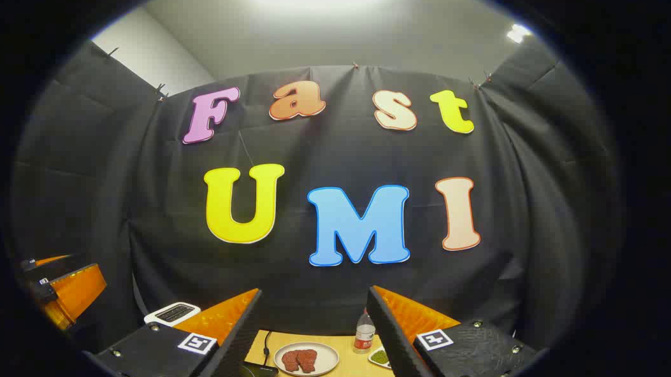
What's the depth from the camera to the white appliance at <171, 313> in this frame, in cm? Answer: 34.7
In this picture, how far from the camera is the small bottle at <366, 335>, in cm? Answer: 47.3
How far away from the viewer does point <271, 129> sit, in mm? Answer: 756
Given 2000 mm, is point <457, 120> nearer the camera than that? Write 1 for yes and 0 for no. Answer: 1
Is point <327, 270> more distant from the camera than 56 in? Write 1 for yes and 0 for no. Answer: 0
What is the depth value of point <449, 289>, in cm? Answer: 61.0
